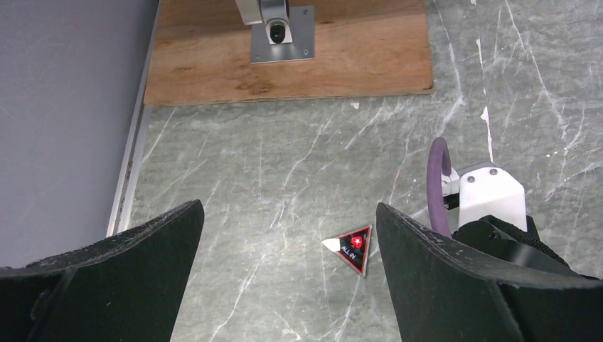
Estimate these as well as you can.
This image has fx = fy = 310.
- the wooden board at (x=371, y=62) side-to-side offset relative to the gripper: Right 107 mm.
- the wooden board forward offset from the gripper tips along the gripper's axis: 332 mm.
